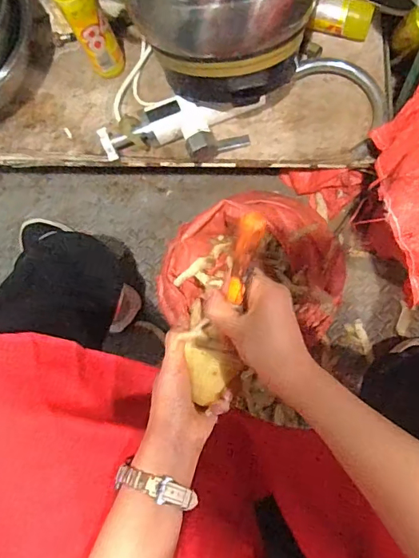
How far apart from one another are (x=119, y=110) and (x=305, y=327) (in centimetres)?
48.2

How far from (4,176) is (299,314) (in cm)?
64.7

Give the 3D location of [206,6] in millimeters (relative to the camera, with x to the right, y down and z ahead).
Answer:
(-3, -357, 593)

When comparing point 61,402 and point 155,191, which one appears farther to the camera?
point 155,191

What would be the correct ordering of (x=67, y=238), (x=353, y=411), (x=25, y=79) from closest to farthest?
(x=353, y=411) < (x=67, y=238) < (x=25, y=79)

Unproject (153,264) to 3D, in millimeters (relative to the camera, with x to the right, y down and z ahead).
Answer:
(-102, -29, 883)

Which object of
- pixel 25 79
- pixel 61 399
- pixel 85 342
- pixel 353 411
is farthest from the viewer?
pixel 25 79

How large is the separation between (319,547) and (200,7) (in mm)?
637

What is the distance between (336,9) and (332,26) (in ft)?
0.090

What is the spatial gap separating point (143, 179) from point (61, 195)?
15.9 cm

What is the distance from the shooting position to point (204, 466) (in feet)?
1.677

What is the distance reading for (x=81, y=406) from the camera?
0.419m

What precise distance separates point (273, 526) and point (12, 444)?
0.257 meters

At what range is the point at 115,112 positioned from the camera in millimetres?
794

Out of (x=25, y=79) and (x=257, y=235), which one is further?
(x=25, y=79)

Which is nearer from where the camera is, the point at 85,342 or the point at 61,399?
the point at 61,399

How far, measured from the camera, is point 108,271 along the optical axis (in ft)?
2.350

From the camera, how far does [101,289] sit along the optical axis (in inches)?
27.02

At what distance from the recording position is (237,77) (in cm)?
65.3

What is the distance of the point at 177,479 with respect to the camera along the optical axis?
16.17 inches

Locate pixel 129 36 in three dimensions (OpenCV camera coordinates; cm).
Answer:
(-14.0, -43.7, 83.0)

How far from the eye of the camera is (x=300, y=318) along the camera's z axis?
2.361 ft

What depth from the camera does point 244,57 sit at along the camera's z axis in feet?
2.105
